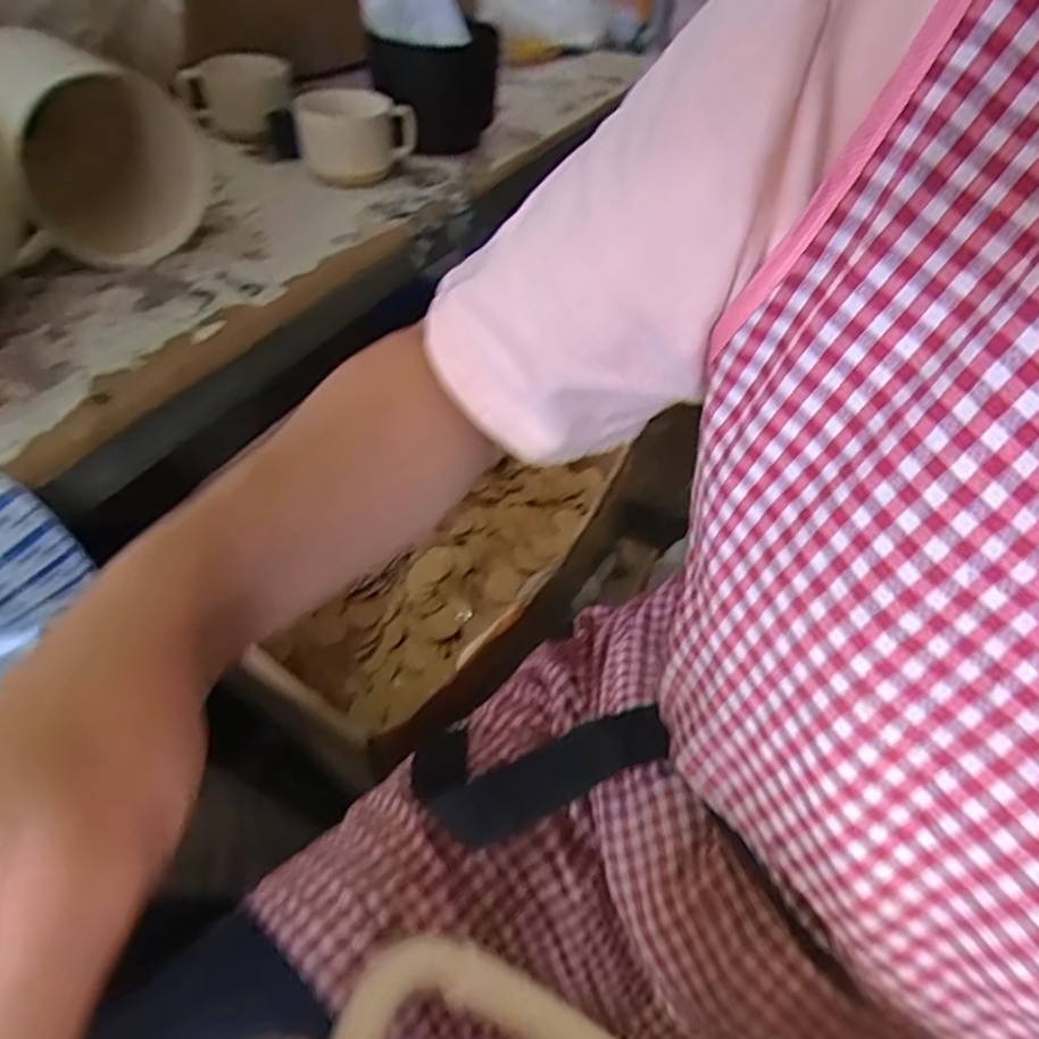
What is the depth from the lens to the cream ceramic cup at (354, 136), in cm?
68.9
